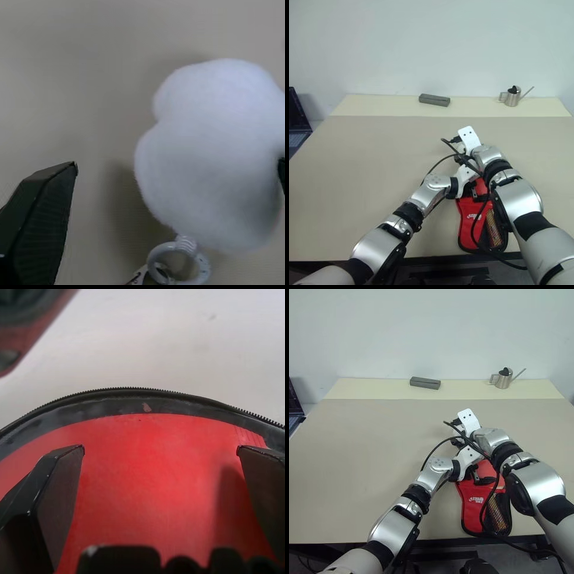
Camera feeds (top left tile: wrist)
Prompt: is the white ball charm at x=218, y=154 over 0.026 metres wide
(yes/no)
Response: yes

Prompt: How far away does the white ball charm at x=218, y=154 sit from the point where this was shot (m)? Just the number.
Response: 0.092

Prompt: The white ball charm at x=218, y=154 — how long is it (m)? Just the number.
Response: 0.061

